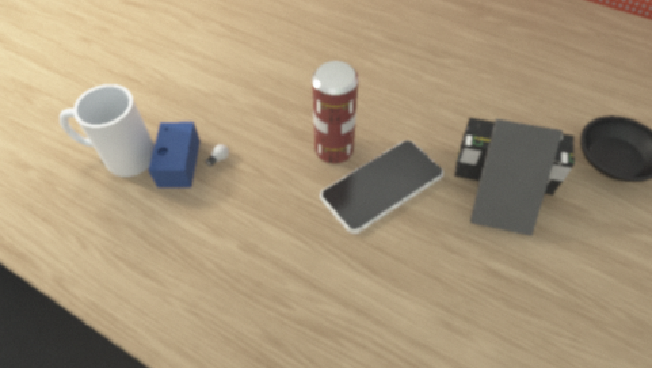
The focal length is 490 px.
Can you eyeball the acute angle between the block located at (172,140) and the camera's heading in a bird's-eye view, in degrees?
0 degrees
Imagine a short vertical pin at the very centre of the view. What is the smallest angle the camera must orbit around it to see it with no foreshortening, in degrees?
55 degrees
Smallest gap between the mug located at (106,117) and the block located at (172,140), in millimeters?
12 mm
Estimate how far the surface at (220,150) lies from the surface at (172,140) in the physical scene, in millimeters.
61 mm
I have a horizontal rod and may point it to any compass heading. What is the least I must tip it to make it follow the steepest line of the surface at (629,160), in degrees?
0 degrees
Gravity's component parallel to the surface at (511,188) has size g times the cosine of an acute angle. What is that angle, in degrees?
44 degrees
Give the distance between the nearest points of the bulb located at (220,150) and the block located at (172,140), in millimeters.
15 mm
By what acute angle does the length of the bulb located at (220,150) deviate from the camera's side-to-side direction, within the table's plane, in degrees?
52 degrees
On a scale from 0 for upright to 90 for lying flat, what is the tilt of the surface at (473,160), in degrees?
0 degrees
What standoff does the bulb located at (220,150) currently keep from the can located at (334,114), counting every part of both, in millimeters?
115 mm
